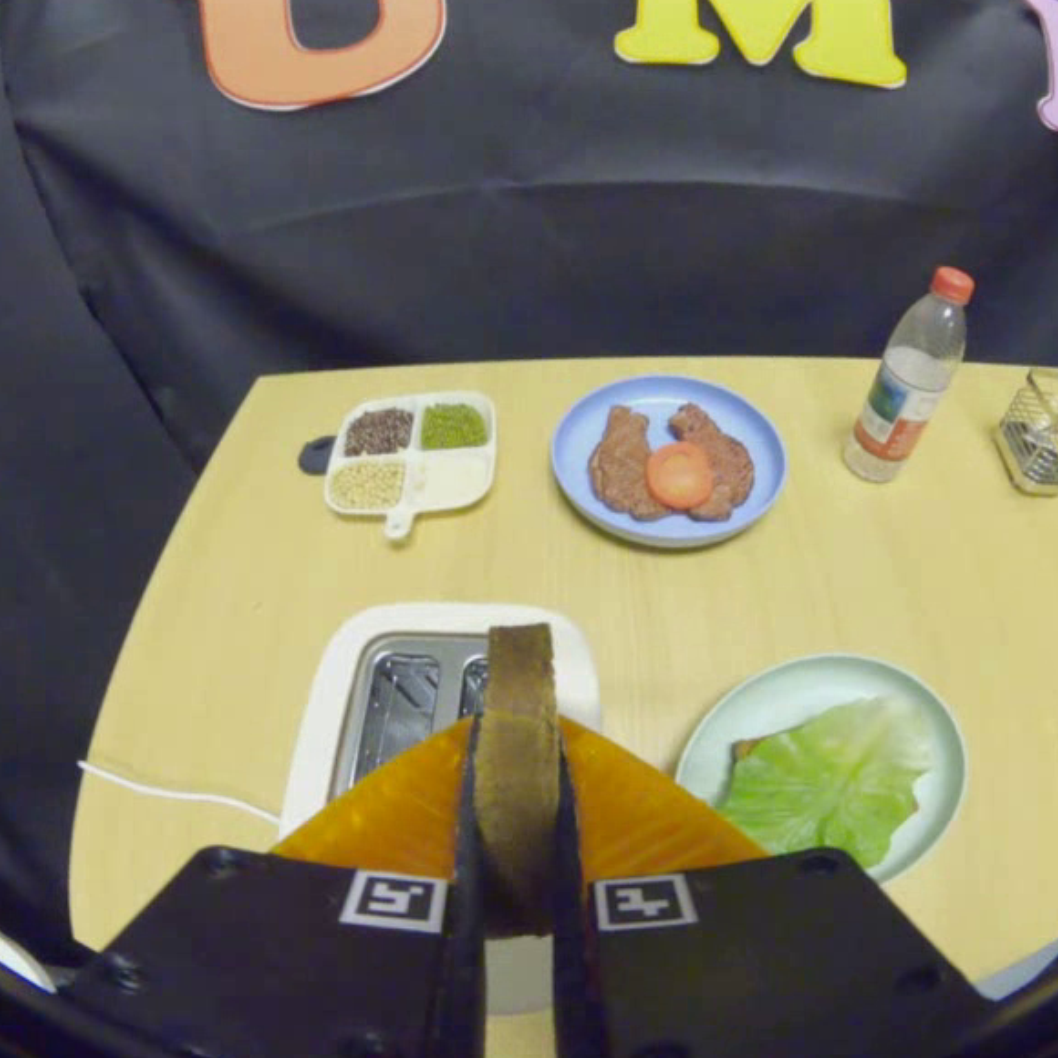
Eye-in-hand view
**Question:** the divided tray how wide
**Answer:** 0.158 m

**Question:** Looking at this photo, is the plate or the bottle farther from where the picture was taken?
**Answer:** the bottle

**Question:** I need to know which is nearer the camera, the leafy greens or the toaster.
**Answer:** the toaster

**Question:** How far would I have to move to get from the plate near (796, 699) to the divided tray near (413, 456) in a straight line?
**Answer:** 0.391 m

